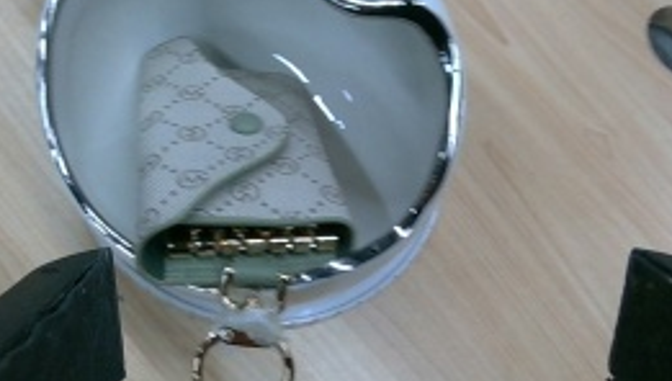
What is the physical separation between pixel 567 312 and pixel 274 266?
176 mm

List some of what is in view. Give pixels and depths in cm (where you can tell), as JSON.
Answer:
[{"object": "key pouch", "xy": [227, 181], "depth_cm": 15.8}, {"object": "worktop", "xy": [493, 353], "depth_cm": 25.4}, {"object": "gold key ring", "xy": [243, 369]}]

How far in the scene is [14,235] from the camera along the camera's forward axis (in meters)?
0.222

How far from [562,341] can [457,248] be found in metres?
0.067

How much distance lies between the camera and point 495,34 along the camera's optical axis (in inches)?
12.37

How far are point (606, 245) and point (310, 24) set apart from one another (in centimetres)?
18.9

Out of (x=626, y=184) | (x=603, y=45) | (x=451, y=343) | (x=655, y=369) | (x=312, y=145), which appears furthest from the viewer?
(x=603, y=45)

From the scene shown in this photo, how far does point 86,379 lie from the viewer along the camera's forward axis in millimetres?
78

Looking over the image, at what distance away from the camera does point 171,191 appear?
0.151 meters

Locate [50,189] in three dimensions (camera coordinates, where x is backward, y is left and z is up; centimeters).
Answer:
(-23.1, 12.0, 0.1)

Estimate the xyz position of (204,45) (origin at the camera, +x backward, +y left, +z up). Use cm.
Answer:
(-22.0, 5.1, 5.6)

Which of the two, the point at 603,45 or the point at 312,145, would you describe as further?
the point at 603,45

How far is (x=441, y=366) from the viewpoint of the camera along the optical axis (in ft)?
0.807

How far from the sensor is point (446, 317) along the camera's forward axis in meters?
0.254

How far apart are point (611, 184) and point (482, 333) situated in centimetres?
11.3

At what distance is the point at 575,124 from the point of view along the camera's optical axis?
0.308 m

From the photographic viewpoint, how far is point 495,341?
256 mm

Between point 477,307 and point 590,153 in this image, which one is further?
point 590,153
